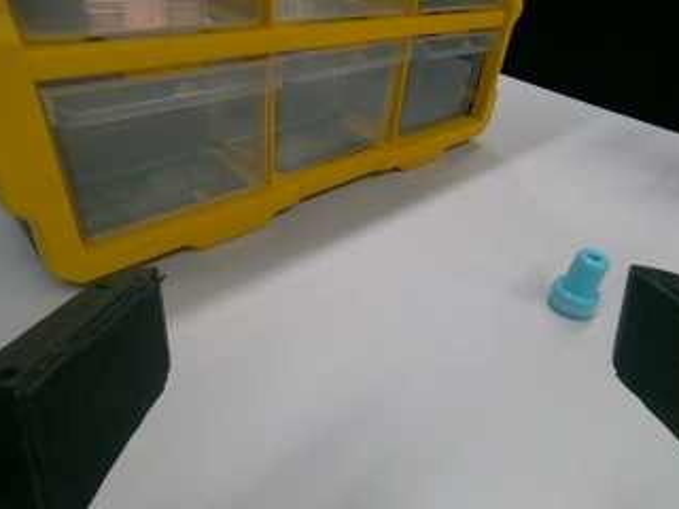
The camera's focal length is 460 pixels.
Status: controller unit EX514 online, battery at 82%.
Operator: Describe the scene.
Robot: A yellow storage cabinet with clear plastic drawers stands on a white surface. A small light-blue piece with a wide base and a narrower hollow top sits to the right. Two dark gripper fingers show at the left and right edges.
Operator: Tell me which of the surface at (580, 418) and the box at (213, 128) is more distant from the lens. Reply in plain English.
Robot: My answer is the box at (213, 128).
Operator: what depth is the surface at (554, 461) at
(Unit: centimetres) Reply in plain English.
Robot: Close to 19 centimeters.
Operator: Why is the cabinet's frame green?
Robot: It isn't green; it's yellow.
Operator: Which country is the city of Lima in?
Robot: Peru
Operator: Guess how far the surface at (370, 297) is from the lens. (Unit: centimetres) Reply in plain English.
Robot: I'd estimate 26 centimeters.
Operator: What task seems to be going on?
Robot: Probably picking up a small part
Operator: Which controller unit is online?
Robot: The controller unit online is EX514.
